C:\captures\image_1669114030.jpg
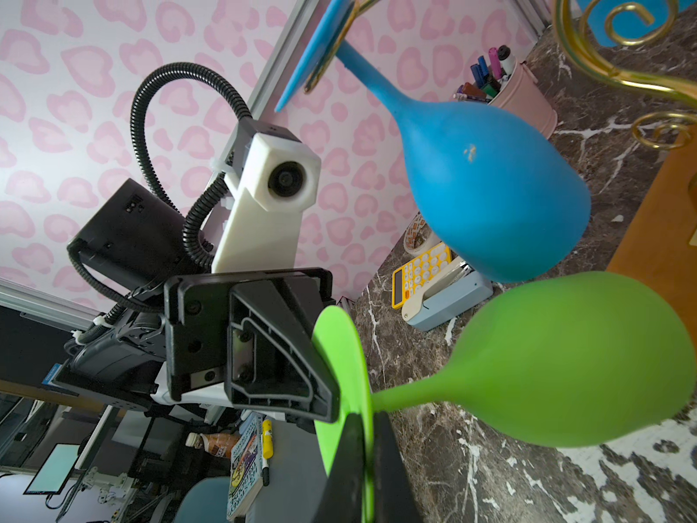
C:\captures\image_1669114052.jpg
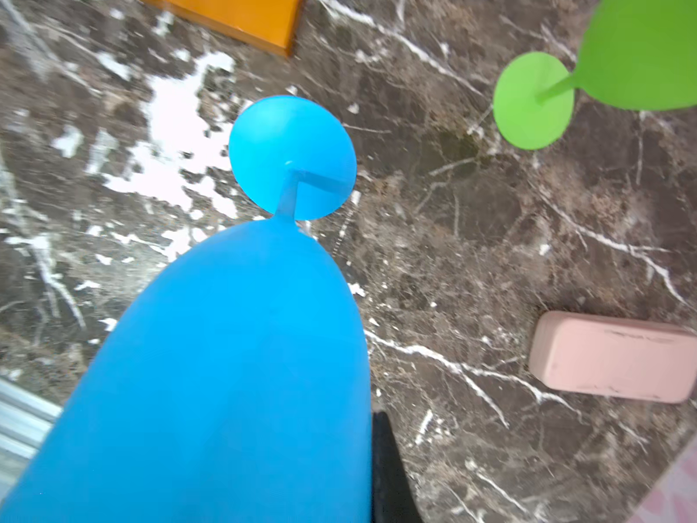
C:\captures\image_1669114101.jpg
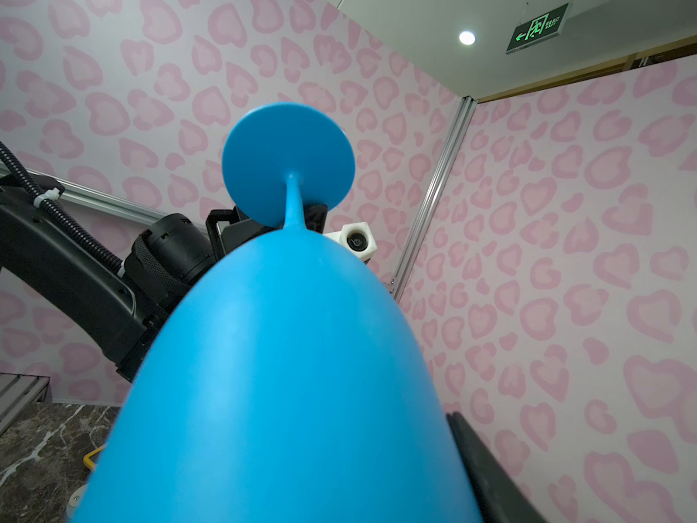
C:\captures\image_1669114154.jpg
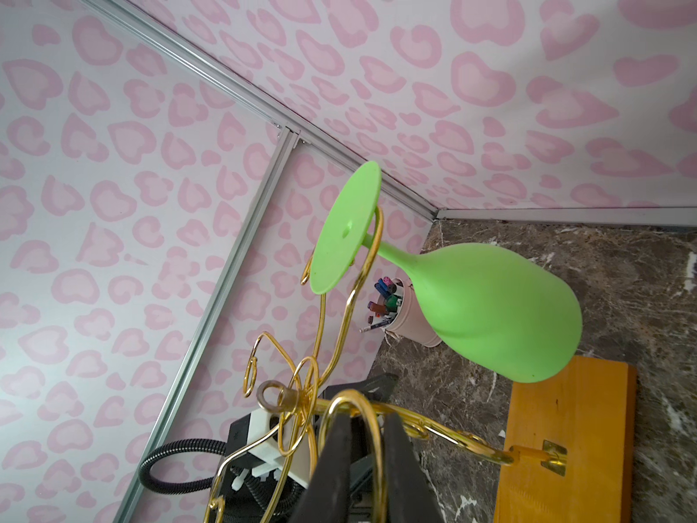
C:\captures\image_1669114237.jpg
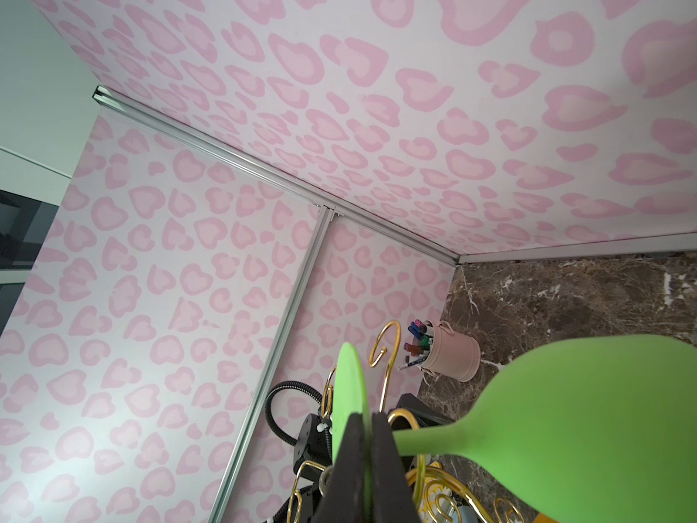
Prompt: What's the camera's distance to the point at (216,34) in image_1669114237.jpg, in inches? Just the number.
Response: 15.3

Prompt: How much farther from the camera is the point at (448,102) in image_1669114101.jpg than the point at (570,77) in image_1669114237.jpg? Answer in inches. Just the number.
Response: 22.0

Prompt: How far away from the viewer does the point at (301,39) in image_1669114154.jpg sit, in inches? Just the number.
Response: 15.5

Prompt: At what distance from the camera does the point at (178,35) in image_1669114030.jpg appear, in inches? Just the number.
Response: 20.7

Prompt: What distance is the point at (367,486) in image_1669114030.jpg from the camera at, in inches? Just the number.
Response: 3.0

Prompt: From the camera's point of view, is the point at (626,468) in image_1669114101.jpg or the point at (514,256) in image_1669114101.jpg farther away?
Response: point at (514,256) in image_1669114101.jpg

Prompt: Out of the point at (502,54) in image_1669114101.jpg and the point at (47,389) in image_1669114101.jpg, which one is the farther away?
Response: point at (502,54) in image_1669114101.jpg

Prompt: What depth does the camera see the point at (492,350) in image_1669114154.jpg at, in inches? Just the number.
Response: 7.0

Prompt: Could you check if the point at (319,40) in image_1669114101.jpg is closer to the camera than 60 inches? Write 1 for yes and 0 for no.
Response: 1

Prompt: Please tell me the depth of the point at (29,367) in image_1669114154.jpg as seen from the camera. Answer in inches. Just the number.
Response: 23.1

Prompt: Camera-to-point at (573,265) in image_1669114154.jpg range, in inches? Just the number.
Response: 15.0

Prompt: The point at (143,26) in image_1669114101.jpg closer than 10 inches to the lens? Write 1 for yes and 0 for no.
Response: 0

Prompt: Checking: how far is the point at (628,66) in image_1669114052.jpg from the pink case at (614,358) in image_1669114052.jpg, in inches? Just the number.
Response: 9.6

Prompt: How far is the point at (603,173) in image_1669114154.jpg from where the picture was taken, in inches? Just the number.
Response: 13.0

